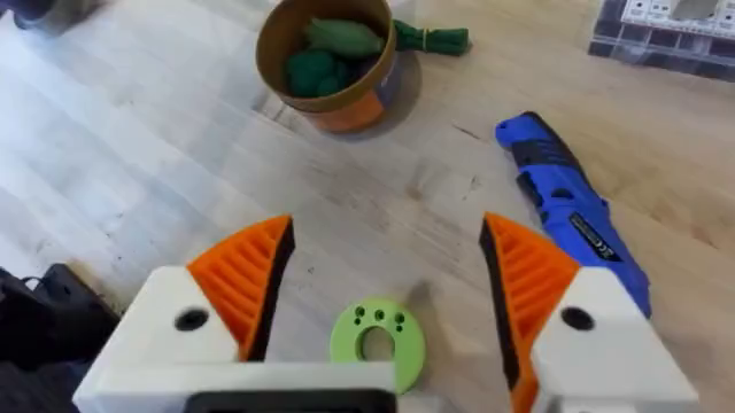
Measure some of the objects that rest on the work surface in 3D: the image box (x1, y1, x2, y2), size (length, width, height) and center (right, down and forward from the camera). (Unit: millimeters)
1. green plastic ring: [330, 298, 426, 395], [87, 68, 20], [14, 123, 391] mm

